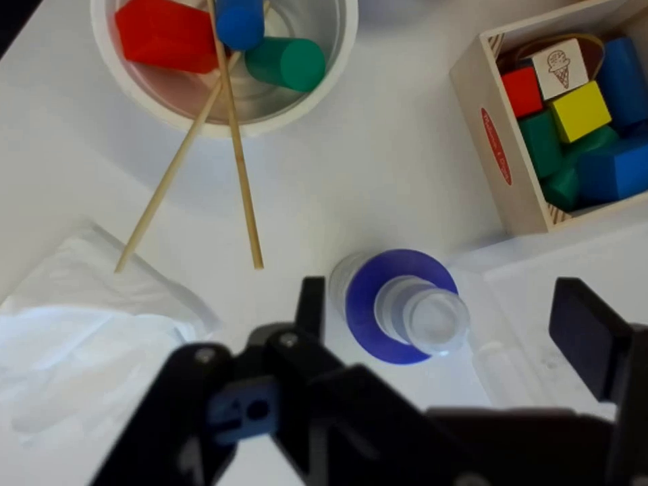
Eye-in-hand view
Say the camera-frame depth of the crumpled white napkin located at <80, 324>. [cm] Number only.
32.1
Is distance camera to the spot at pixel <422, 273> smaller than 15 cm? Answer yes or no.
No.
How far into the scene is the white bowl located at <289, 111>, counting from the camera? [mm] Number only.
294
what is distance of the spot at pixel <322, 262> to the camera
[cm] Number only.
35.4
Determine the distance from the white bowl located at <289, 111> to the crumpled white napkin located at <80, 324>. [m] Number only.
0.187
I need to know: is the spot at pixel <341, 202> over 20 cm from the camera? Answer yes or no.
Yes.
